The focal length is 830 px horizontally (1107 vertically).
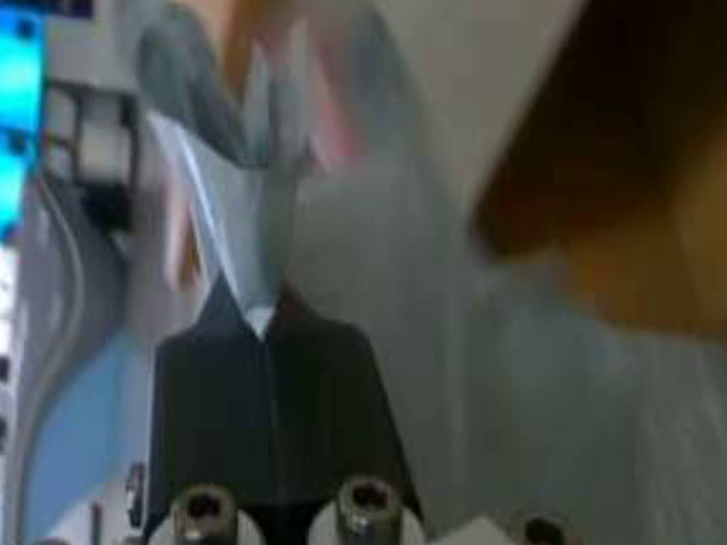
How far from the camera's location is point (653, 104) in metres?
0.716

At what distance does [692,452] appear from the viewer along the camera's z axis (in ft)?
2.513

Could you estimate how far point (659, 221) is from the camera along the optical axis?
672 millimetres

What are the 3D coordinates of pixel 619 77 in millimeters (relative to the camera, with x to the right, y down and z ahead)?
(207, -123, 743)

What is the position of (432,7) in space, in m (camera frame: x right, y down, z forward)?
(0.029, -0.089, 0.381)

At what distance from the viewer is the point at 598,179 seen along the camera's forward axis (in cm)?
67.3

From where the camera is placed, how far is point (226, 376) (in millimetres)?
123

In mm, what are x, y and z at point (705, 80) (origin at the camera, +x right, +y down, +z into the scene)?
(245, -107, 667)

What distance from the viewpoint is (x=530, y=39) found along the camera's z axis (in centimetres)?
40.6

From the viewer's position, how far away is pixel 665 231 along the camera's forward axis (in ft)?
2.191

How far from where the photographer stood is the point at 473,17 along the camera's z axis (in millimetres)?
390

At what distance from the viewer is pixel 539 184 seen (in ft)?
2.121
